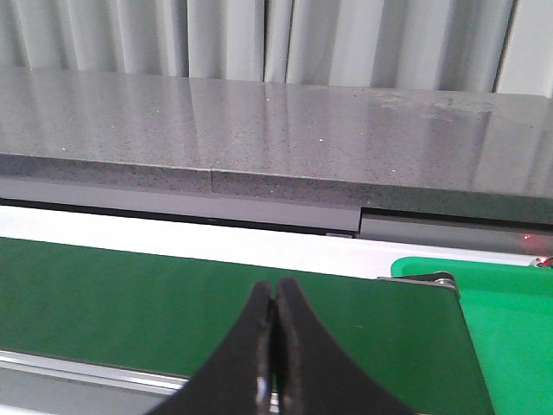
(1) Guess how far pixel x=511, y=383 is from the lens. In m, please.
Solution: approximately 0.400 meters
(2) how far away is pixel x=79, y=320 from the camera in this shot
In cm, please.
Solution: approximately 37.3 centimeters
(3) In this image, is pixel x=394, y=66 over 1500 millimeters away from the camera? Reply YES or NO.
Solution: NO
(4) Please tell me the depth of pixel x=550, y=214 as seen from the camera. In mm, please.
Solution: approximately 562 millimeters
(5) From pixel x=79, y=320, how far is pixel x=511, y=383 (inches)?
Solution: approximately 15.6 inches
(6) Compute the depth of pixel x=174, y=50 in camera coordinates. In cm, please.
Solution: approximately 114.6 centimeters
